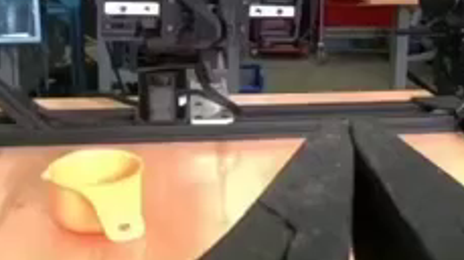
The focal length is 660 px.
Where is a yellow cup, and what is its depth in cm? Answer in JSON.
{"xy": [88, 193], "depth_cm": 52.7}
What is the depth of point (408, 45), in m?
3.626
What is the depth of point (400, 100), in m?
0.880
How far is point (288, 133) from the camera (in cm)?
77.8
